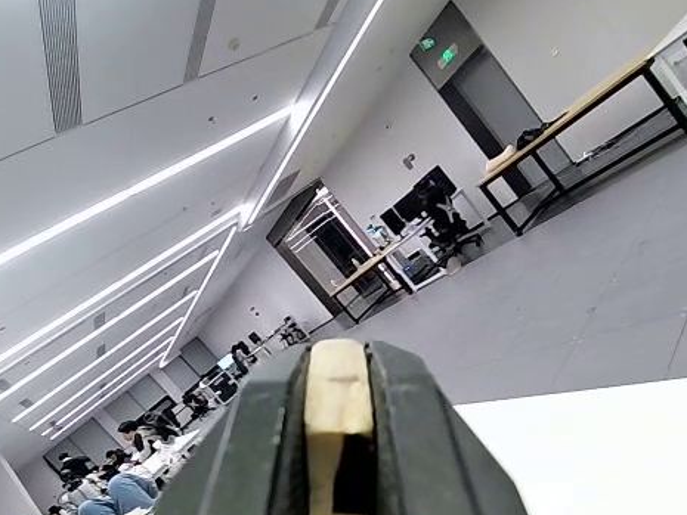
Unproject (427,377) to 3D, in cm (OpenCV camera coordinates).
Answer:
(1.5, 2.1, 7.6)

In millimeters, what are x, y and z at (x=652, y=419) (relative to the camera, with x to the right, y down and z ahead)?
(286, 150, 396)

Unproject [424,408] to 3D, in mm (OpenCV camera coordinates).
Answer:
(13, 24, 68)

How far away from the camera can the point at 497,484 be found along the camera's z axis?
58 millimetres

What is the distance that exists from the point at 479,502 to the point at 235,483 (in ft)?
0.105

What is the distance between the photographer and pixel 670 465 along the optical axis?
0.343m

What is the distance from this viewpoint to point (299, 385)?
0.077 meters

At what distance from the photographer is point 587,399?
19.13 inches

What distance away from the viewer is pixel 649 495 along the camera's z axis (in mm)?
333

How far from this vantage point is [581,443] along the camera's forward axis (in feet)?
1.426

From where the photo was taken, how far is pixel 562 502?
0.386 meters

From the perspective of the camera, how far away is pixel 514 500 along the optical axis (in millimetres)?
56

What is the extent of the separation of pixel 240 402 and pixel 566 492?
17.36 inches

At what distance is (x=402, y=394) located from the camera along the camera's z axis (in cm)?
7.1
